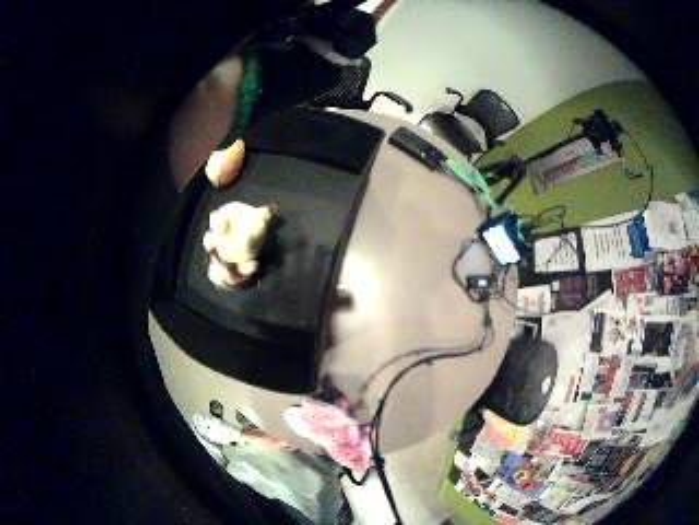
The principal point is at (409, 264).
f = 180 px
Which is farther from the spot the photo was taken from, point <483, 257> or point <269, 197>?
point <483, 257>
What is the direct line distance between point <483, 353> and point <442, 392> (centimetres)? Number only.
15.4
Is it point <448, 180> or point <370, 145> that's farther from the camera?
point <448, 180>
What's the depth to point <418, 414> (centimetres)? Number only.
31.4
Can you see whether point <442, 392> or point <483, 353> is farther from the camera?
point <483, 353>
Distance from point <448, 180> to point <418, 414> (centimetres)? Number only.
60.1
